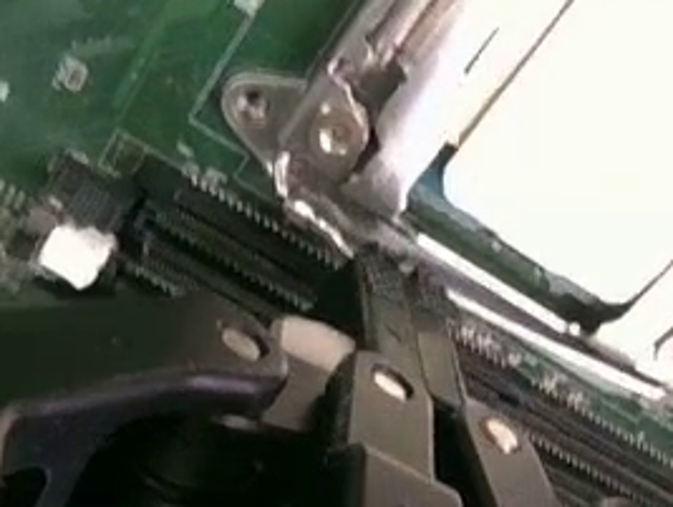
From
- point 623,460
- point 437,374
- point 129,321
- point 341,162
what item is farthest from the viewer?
point 623,460

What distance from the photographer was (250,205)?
0.539 ft

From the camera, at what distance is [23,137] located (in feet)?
0.524

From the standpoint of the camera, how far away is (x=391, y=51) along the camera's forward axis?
146 mm

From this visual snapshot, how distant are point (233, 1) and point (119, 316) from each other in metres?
0.063

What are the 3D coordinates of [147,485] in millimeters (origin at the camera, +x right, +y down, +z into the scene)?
(-20, 25, 104)

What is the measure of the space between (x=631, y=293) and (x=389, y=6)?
0.060 meters

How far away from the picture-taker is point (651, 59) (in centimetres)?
14.3

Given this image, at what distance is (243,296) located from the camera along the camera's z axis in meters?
0.166

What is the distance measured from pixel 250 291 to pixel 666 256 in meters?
0.067

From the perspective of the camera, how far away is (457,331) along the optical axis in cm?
17.3

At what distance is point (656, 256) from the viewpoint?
15.8cm

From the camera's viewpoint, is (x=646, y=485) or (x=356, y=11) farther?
(x=646, y=485)

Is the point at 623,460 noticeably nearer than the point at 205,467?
No

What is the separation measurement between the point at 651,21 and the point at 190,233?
2.95 inches

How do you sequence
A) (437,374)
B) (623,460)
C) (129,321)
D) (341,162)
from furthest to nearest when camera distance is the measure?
(623,460) → (341,162) → (437,374) → (129,321)

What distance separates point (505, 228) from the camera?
0.156 metres

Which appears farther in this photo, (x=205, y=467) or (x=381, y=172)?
(x=381, y=172)

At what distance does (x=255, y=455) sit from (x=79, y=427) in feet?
0.079

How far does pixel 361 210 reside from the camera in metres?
0.160

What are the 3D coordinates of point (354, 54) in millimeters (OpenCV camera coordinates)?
(2, -28, 146)

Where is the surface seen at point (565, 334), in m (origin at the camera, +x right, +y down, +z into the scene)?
(0.039, 0.014, 0.171)
